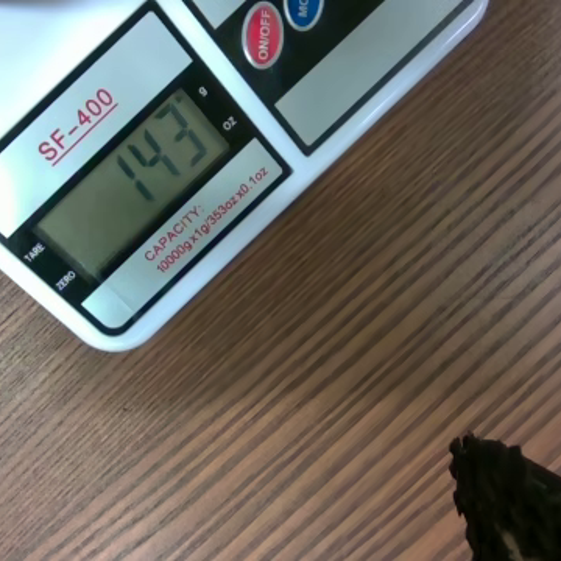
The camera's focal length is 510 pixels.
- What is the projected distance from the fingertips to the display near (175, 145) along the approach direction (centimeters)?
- 6.1 centimeters
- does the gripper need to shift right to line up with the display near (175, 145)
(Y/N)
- N
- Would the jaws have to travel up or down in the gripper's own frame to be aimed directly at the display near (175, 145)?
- up
